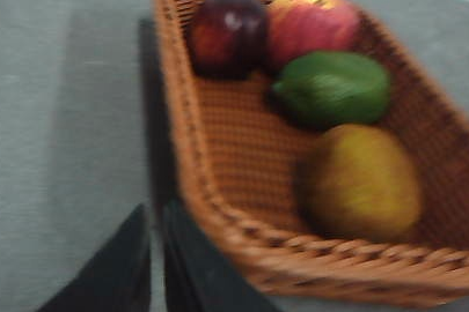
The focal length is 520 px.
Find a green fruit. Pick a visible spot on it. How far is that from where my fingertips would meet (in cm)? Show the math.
Where the fingertips would meet: pixel (162, 219), depth ≈ 12.3 cm
Green fruit: pixel (328, 89), depth ≈ 34.9 cm
Forward = object depth − fingertip depth = 34.9 − 12.3 = 22.6 cm
Right of the fingertips ≈ 11.2 cm
Down from the fingertips ≈ -3.2 cm
Straight-line distance = √(forward² + right² + down²) = √(22.6² + 11.2² + (-3.2)²) = 25.4 cm
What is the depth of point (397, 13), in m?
0.67
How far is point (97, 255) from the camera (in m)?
0.10
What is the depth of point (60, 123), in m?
0.33
